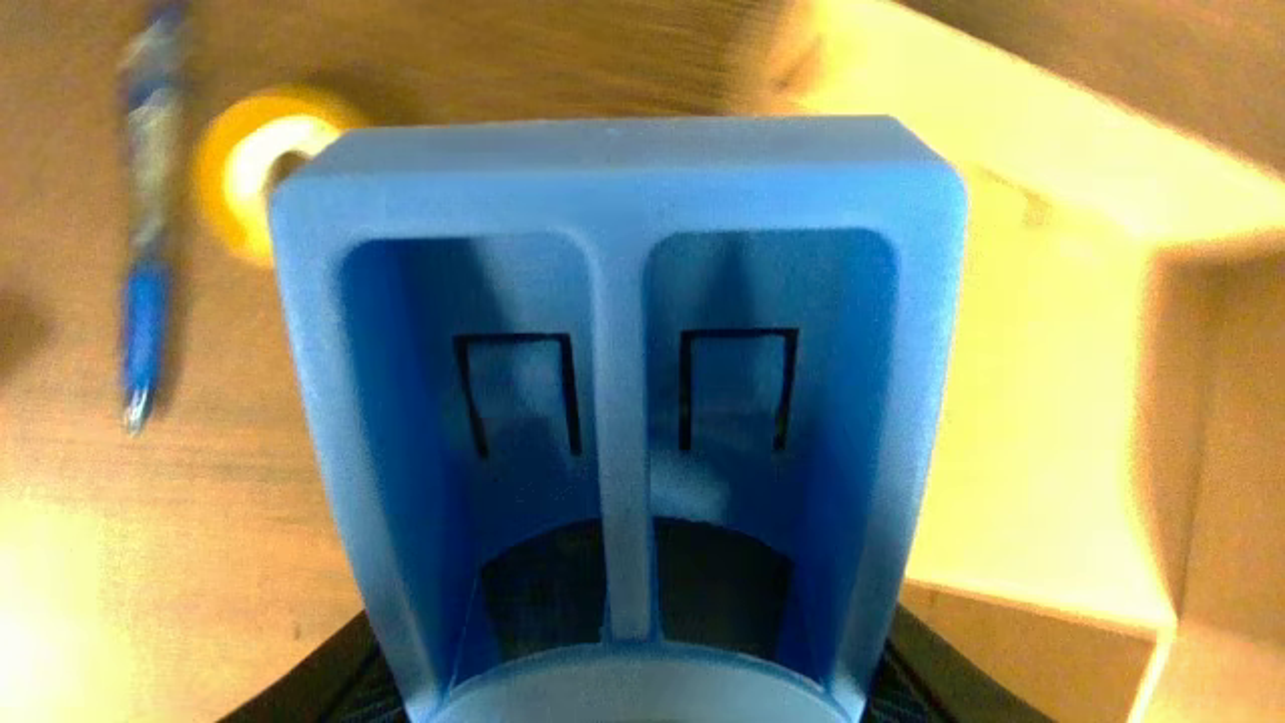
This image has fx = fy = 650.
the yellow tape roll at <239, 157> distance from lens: 21.1 cm
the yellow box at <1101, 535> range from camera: 21.4 cm
